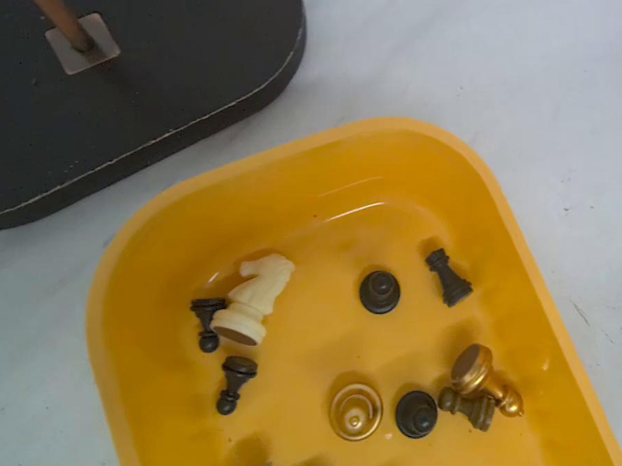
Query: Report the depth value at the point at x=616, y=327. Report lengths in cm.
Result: Estimated at 22.8 centimeters.
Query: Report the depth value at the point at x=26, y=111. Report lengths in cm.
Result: Estimated at 25.6 centimeters.
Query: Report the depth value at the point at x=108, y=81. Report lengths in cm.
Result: Estimated at 25.6 centimeters.
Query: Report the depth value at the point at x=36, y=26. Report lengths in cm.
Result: Estimated at 26.4 centimeters.
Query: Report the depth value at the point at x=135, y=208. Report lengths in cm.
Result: Estimated at 26.2 centimeters.
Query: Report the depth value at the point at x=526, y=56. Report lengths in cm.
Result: Estimated at 26.7 centimeters.
